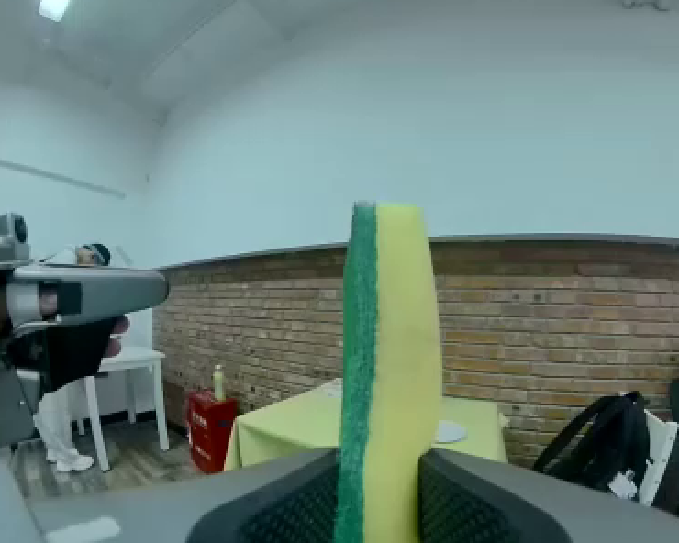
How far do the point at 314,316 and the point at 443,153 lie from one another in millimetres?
1010

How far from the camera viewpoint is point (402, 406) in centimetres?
9.2

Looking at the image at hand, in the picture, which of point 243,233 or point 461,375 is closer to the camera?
point 461,375

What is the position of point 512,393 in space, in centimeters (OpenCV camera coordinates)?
(69.8, 48.4, 90.9)

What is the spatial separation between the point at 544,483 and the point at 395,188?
1215 mm

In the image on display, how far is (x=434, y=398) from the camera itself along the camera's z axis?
0.095 m

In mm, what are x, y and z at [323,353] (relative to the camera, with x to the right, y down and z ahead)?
(-89, 425, 1418)

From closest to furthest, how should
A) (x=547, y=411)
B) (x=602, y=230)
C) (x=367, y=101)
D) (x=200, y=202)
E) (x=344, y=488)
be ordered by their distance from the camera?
(x=344, y=488), (x=602, y=230), (x=547, y=411), (x=367, y=101), (x=200, y=202)

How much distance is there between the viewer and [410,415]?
0.299ft

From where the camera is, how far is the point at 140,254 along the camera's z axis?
2.526 m

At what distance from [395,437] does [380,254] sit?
76 mm

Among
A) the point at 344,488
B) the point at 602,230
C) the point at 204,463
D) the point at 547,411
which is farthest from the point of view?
the point at 204,463

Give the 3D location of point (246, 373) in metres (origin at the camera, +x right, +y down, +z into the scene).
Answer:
(-0.619, 0.643, 1.714)

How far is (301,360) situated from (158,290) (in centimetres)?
139.0

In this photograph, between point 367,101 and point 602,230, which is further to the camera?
point 367,101

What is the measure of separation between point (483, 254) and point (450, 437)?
75.7cm

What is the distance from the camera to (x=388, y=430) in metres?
0.089

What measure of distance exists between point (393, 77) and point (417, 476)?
1.611 m

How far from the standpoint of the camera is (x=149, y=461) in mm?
1637

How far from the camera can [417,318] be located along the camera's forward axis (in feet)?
0.353

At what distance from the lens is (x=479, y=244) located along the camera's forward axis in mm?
1088

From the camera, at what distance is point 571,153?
0.813 m

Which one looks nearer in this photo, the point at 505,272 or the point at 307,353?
the point at 505,272
